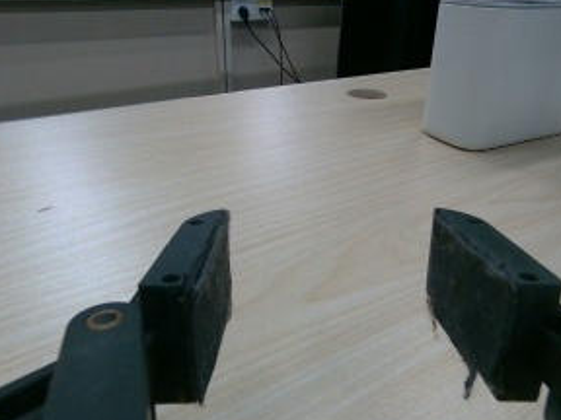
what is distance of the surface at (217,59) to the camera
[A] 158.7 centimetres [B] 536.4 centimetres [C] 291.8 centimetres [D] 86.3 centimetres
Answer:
[A] 158.7 centimetres
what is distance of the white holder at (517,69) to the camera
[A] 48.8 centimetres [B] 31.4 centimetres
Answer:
[B] 31.4 centimetres
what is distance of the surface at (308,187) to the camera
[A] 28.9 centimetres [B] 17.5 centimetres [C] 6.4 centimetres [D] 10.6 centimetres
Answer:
[A] 28.9 centimetres
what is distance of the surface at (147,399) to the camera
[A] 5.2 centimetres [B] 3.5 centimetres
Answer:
[A] 5.2 centimetres
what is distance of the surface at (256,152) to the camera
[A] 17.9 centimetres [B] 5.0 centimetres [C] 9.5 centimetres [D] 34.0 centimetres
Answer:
[D] 34.0 centimetres
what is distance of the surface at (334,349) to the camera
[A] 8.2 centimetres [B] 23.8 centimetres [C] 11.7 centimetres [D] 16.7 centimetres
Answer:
[D] 16.7 centimetres
